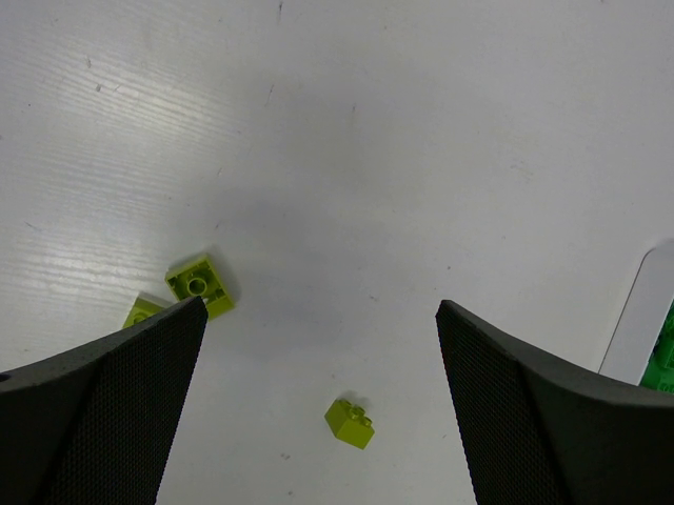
**What is the distance that the fingertips are from the yellow-green lego at pixel (350, 425)? Tell me briefly.**
It's 22.8 centimetres.

**Would the small dark green lego at pixel (143, 307) remain out ahead of the end effector after it moves 6 centimetres forward?**
Yes.

**How far should the hand move laterally to line up with the small dark green lego at pixel (143, 307)? Tell me briefly.**
Approximately 12.9 centimetres left.

